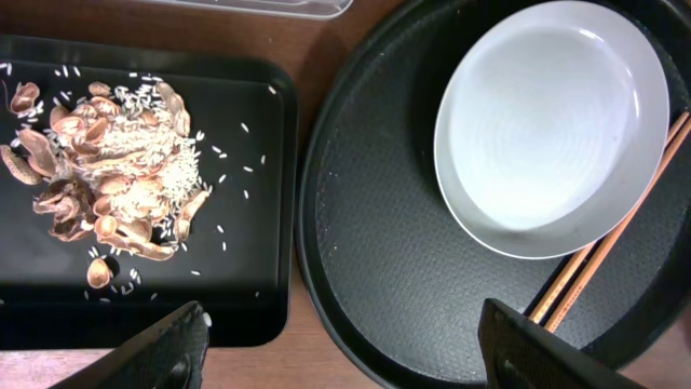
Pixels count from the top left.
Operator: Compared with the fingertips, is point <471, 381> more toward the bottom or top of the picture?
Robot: bottom
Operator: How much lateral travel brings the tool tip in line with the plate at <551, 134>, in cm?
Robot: right 16.3 centimetres
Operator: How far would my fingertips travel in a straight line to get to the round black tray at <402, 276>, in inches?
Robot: 7.8 inches
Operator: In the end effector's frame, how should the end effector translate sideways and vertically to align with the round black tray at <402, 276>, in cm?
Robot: right 4.6 centimetres / down 11.3 centimetres
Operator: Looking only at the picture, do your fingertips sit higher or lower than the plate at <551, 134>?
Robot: lower
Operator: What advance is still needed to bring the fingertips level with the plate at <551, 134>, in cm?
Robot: 19.9 centimetres
